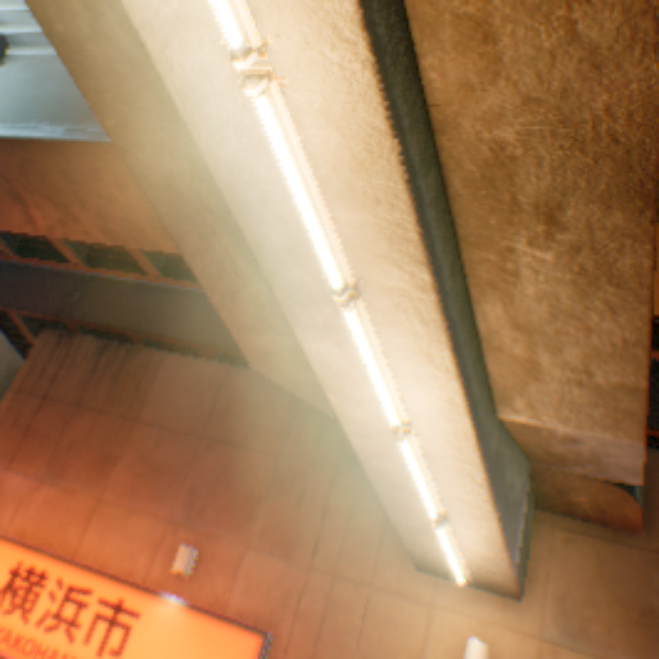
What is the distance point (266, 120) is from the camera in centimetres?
477

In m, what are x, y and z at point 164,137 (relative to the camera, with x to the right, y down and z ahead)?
(-1.41, -1.65, 6.52)

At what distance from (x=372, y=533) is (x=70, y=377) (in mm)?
6950

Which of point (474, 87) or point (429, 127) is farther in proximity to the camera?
point (429, 127)

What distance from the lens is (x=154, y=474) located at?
49.3 ft

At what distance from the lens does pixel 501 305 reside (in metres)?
7.30

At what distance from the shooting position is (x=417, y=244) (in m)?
5.72

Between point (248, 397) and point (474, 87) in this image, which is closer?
point (474, 87)

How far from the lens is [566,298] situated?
6902 millimetres

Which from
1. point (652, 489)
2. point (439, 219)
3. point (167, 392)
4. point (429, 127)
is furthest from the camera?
point (167, 392)

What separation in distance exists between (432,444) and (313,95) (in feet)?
16.4

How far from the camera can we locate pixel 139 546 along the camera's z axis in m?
14.4

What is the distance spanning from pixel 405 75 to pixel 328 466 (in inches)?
404

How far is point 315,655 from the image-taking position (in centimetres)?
1299

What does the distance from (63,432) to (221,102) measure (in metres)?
12.3

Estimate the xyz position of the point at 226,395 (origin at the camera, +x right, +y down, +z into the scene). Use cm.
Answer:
(-198, 110, 1549)

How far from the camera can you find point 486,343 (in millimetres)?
7951

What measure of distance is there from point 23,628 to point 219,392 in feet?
16.2

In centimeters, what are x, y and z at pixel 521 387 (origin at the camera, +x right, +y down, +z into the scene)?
(187, 48, 852)

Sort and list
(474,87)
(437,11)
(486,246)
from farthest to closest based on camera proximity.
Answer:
(486,246) → (474,87) → (437,11)

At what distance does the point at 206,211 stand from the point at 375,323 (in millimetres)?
1892

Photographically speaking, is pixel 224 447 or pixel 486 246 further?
pixel 224 447

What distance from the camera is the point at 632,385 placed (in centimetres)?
782
